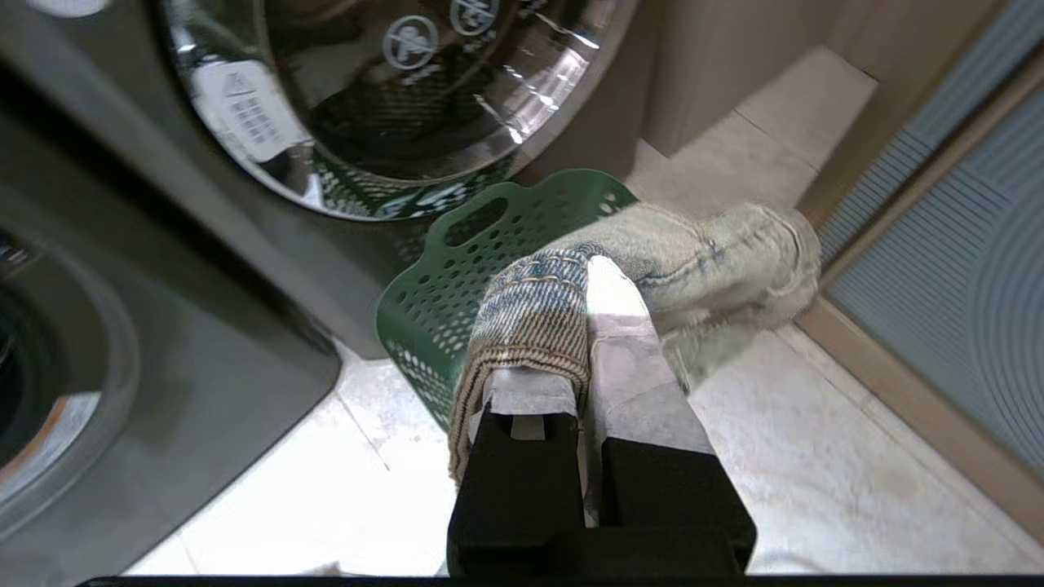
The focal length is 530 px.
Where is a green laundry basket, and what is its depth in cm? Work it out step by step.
Pixel: (516, 217)
Opposite edges: (402, 371), (569, 169)
Span in the image = sqrt((569 - 402)^2 + (371 - 169)^2) = 262 px
Physical span ≈ 36.3 cm
Depth = focal length * physical span / span in the image = 530 * 36.3 / 262 = 73.4 cm
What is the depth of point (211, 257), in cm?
60.8
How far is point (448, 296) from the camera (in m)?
0.79
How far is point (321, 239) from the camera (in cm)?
62.4
